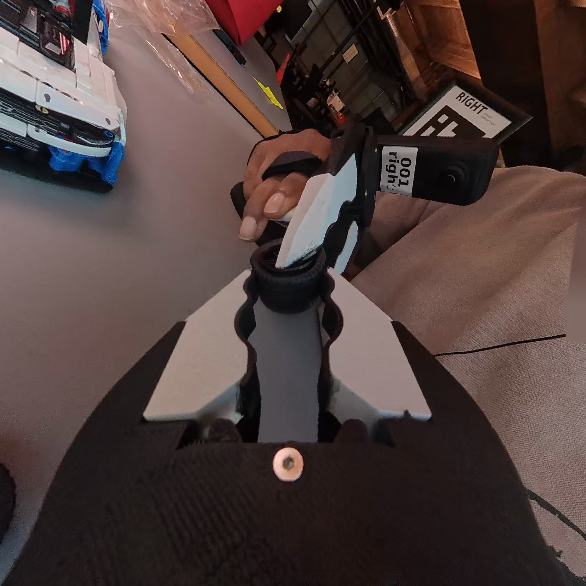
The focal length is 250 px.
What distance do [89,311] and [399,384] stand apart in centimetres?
15.8

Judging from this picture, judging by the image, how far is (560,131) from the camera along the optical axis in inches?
141.99

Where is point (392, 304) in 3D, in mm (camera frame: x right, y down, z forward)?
(108, 12, 276)

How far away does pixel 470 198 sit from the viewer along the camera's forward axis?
0.190m

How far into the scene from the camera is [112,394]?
0.067 metres

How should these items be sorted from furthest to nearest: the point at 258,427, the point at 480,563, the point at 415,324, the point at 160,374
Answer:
1. the point at 415,324
2. the point at 258,427
3. the point at 160,374
4. the point at 480,563

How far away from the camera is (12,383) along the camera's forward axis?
0.104 m

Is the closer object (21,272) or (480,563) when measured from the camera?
(480,563)

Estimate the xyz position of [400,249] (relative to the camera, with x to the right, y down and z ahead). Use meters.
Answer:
(0.135, -0.054, 0.319)

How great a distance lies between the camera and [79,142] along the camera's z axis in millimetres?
154

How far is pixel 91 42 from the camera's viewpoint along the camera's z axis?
18.4cm

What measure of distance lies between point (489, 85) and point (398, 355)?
17.164 ft

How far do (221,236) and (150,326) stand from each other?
13.3 centimetres

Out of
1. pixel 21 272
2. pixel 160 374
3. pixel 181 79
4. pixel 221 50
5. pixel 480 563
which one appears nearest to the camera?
pixel 480 563

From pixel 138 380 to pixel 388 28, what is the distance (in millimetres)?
6821

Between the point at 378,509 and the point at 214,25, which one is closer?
the point at 378,509

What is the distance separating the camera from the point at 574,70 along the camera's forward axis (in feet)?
10.321

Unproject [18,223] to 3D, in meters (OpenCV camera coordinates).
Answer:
(-0.147, -0.038, 0.134)

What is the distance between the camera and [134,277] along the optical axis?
0.169m

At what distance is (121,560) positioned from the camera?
0.128ft

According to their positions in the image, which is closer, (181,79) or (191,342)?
(191,342)

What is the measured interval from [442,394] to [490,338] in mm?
187

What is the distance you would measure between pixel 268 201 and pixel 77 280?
11.7 cm
